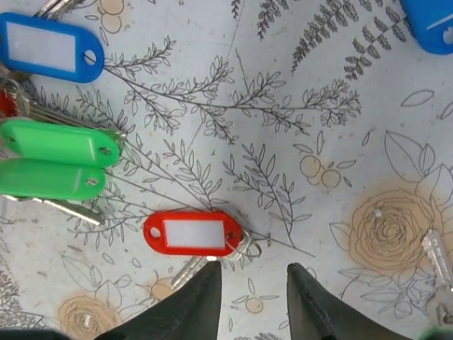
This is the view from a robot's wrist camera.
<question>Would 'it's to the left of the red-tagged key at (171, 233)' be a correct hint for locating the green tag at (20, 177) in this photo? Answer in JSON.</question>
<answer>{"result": "yes"}</answer>
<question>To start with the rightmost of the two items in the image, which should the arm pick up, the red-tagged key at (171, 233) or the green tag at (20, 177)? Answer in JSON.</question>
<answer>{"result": "the red-tagged key"}</answer>
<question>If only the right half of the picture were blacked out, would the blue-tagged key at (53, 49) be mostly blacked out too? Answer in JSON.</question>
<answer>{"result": "no"}</answer>
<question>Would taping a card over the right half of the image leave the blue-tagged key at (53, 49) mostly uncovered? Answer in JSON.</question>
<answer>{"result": "yes"}</answer>
